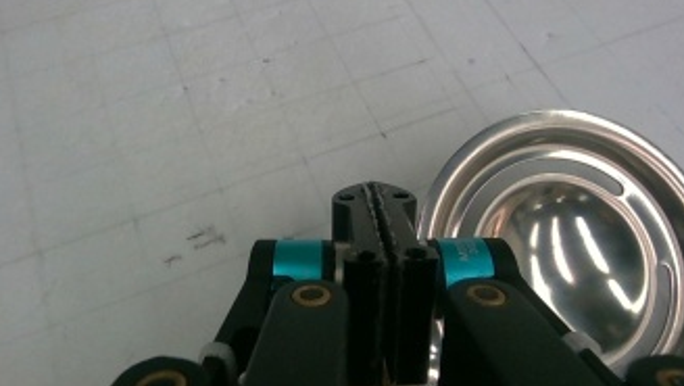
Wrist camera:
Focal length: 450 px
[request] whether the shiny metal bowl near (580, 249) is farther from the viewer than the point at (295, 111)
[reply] no
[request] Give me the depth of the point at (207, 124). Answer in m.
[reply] 0.128
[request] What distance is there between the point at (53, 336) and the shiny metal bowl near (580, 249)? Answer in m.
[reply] 0.122
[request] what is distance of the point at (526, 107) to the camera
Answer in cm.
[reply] 13.6
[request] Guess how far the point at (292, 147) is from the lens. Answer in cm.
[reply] 12.6
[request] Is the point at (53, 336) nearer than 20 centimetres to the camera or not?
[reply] yes
